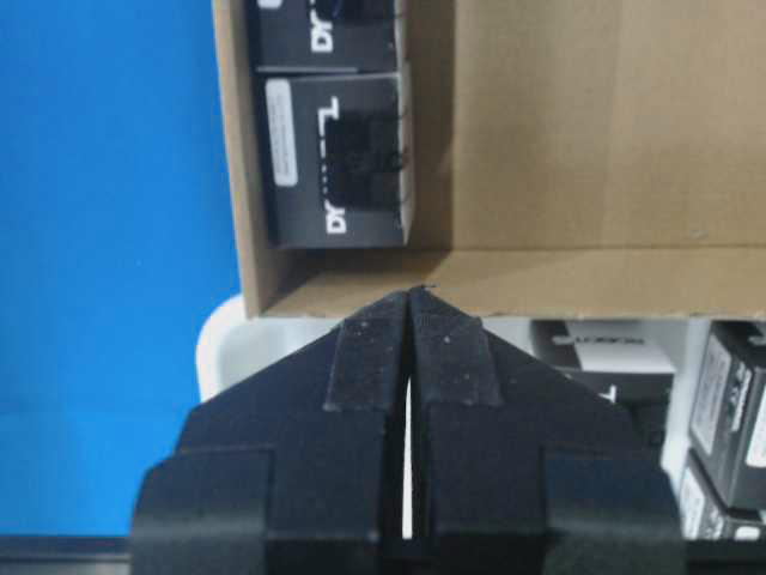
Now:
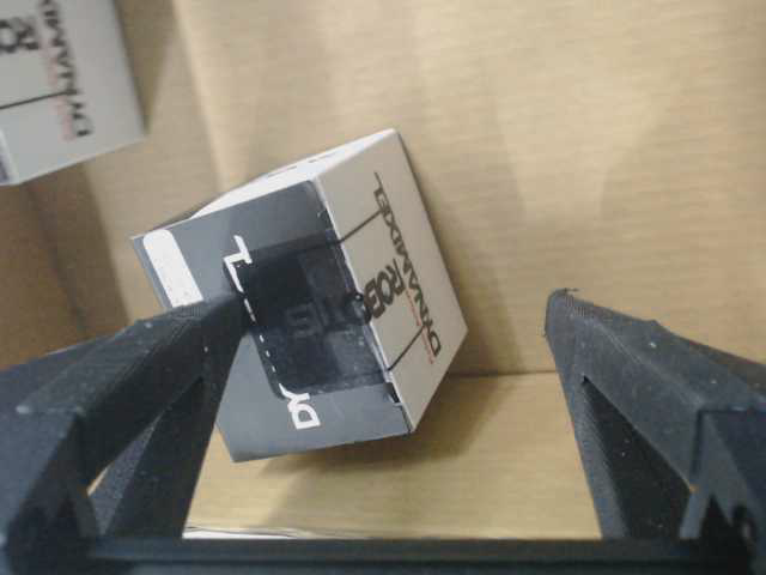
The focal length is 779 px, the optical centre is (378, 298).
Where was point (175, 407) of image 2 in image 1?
on the gripper
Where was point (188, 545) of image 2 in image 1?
on the gripper
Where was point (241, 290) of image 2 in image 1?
moved
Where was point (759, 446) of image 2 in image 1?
on the gripper
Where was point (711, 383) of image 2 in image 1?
on the gripper
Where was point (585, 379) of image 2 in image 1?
on the gripper
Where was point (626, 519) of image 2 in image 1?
on the gripper
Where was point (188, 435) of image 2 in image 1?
on the gripper
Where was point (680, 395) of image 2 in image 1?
on the gripper
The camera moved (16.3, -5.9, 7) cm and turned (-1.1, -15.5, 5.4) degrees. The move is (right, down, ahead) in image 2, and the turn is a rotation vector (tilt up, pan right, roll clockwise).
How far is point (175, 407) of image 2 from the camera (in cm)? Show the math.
Same point in image 1: it moves with the camera, so can't triangulate
Depth ~ 13.0 cm
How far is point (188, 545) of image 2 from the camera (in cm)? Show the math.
Same point in image 1: it moves with the camera, so can't triangulate
Depth ~ 7.6 cm
